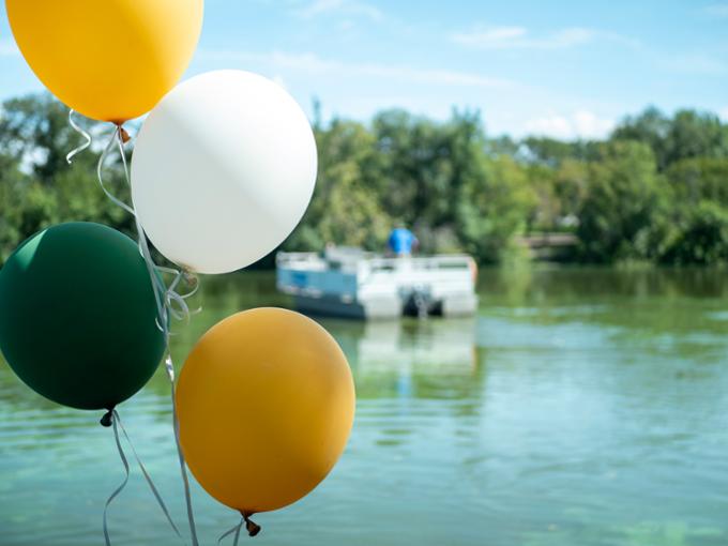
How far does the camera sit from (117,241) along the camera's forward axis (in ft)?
10.4

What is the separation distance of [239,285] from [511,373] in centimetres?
1808

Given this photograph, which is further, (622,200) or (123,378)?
(622,200)

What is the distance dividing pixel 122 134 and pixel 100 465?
4270mm

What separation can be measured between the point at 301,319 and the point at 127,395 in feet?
2.09

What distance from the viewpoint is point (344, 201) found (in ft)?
135

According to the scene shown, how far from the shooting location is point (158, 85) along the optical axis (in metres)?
3.18

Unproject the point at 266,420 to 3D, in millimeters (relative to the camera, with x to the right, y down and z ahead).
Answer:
(-309, 464, 3068)

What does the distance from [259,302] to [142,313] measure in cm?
1903

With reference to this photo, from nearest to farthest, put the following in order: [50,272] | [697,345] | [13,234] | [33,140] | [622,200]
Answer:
[50,272] → [697,345] → [13,234] → [33,140] → [622,200]

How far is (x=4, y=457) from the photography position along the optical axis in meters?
7.27

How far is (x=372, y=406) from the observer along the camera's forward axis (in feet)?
30.2

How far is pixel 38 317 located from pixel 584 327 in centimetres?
1431

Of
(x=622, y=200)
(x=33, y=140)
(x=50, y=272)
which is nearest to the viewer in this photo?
(x=50, y=272)

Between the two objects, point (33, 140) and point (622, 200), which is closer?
point (33, 140)

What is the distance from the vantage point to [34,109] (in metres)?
39.8

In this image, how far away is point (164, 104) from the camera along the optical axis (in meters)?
3.05

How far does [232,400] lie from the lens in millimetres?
3078

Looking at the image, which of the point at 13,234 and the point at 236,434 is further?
the point at 13,234

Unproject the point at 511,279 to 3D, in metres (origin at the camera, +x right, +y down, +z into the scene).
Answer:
(4.89, 0.23, 32.34)

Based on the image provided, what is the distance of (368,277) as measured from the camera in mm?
18297

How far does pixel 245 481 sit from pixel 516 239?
4580 cm

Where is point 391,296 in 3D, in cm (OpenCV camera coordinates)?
(51, 43, 1820)
